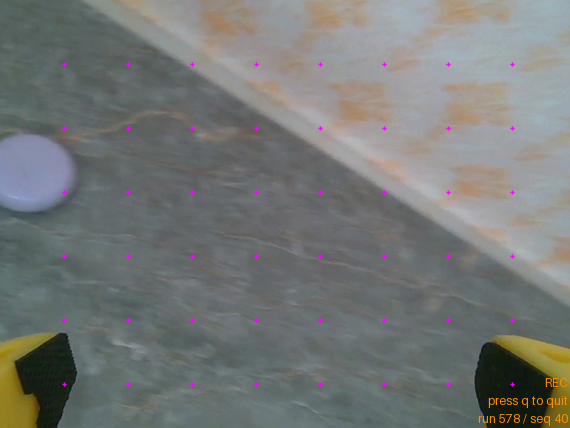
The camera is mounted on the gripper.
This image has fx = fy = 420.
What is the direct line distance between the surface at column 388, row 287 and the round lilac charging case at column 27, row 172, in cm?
around 28.0 cm
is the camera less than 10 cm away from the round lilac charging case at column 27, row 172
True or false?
false
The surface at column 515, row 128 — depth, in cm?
around 34.6 cm
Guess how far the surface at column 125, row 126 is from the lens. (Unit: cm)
around 29.9 cm
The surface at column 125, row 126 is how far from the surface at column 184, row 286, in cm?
around 12.6 cm
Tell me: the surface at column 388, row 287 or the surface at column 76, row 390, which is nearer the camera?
the surface at column 76, row 390
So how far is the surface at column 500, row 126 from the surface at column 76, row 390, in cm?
around 36.2 cm
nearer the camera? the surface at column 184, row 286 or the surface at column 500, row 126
the surface at column 184, row 286
